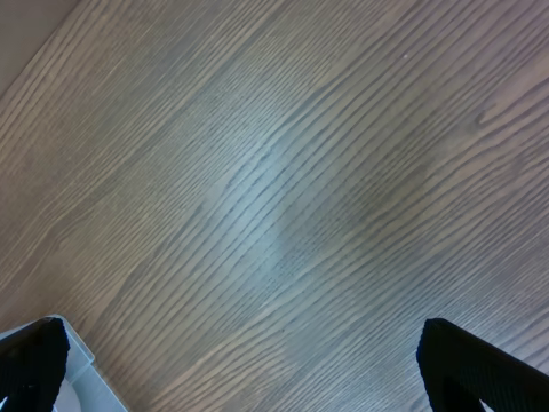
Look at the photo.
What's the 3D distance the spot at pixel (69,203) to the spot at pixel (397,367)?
around 0.387 m
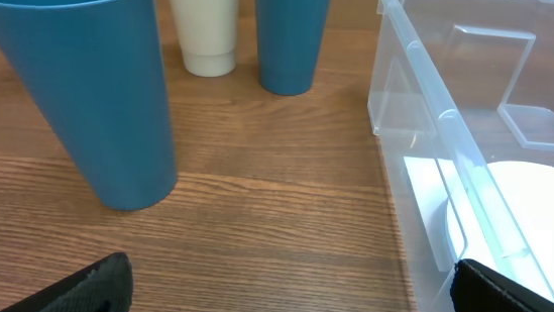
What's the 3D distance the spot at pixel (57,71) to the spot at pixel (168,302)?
around 0.154 m
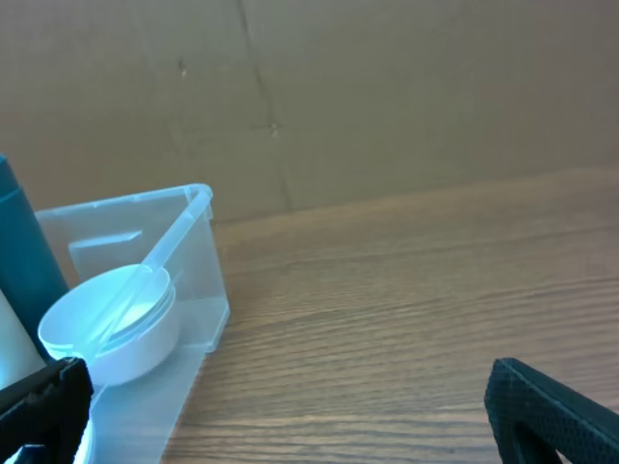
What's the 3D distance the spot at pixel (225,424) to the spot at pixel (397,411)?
around 0.129 m
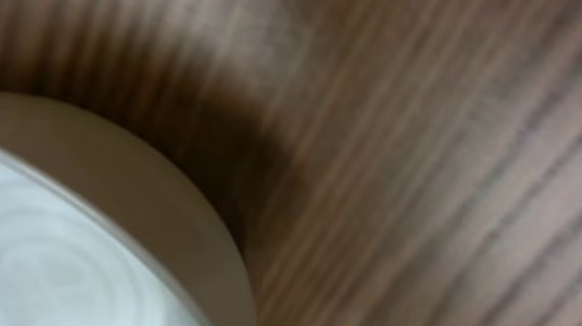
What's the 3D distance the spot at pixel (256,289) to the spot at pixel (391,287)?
around 0.030 m
